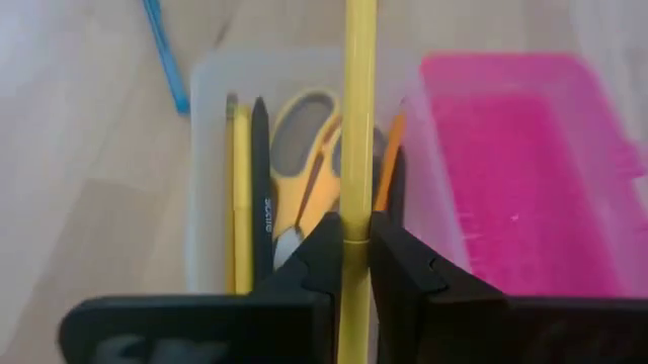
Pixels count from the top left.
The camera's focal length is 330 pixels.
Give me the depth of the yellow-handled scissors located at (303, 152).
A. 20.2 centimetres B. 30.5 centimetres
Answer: A
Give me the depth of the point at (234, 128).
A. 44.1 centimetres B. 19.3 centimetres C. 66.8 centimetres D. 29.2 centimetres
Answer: B
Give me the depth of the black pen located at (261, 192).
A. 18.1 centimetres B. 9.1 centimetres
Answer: A
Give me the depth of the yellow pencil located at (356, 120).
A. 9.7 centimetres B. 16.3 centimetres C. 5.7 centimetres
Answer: A
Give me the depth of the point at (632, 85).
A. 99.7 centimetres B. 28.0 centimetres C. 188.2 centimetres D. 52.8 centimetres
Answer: B
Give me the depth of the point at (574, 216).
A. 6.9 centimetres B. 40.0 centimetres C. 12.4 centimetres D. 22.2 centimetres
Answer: D
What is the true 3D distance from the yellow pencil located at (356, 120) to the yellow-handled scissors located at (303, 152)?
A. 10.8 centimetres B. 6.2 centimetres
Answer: A
